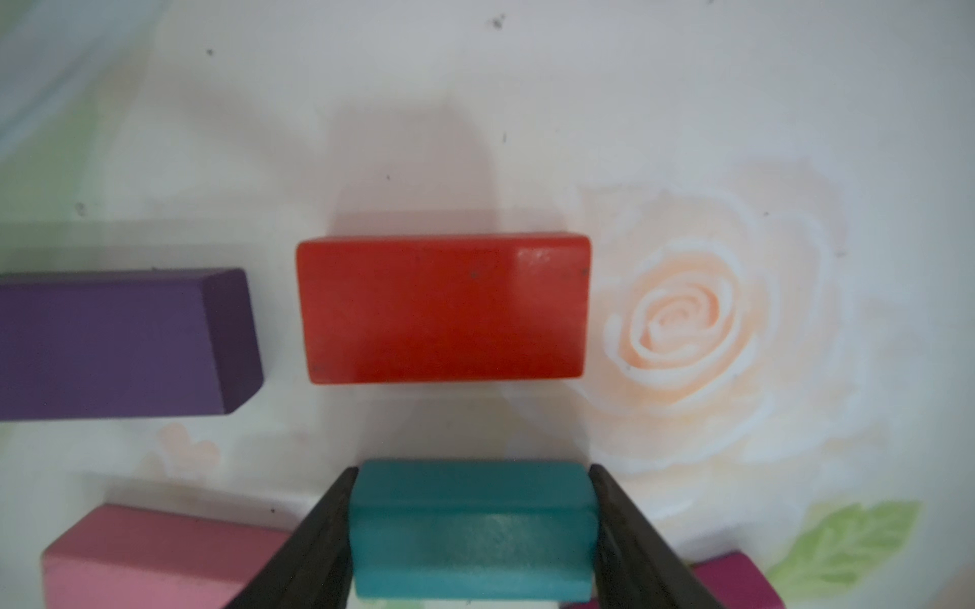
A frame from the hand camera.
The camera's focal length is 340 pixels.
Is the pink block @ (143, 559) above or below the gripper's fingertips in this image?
Below
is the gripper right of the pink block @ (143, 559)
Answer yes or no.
Yes
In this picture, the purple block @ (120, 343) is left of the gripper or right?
Left
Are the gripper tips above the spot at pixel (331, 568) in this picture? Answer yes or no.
Yes
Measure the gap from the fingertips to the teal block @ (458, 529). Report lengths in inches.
Roughly 0.6 in
